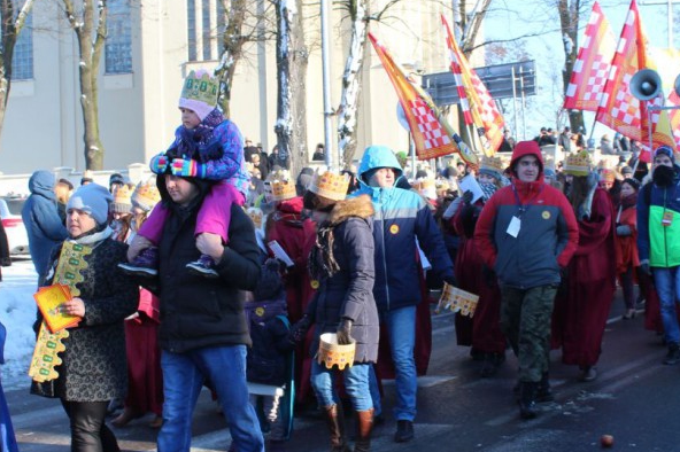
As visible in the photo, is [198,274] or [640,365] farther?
[640,365]

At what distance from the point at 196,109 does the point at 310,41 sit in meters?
32.8

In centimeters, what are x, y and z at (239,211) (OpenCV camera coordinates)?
(-52, -7, 601)

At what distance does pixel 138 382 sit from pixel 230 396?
3011 millimetres

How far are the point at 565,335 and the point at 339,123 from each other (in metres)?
14.2

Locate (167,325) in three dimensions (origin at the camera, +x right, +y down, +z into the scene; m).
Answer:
(-0.89, 0.51, 5.97)

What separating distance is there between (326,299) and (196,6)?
36.5 metres

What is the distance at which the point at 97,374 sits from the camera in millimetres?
5918

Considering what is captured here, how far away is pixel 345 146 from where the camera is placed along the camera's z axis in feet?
78.3

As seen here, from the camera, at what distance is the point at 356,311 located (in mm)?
6995

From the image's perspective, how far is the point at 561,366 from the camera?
10.9m

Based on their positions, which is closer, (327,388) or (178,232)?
(178,232)

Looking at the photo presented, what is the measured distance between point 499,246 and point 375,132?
33172 millimetres

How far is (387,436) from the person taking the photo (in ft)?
26.7

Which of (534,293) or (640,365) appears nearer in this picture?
(534,293)

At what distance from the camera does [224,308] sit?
5975 mm

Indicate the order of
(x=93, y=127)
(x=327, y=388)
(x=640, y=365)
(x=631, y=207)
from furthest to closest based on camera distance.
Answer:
(x=93, y=127), (x=631, y=207), (x=640, y=365), (x=327, y=388)

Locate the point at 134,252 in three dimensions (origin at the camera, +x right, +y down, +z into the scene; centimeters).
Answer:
(-107, 14, 605)

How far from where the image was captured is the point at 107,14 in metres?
37.4

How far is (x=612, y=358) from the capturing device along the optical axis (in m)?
11.2

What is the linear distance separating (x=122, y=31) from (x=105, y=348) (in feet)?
131

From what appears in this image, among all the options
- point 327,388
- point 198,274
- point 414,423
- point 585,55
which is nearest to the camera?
point 198,274

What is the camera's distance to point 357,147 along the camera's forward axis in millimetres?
44313
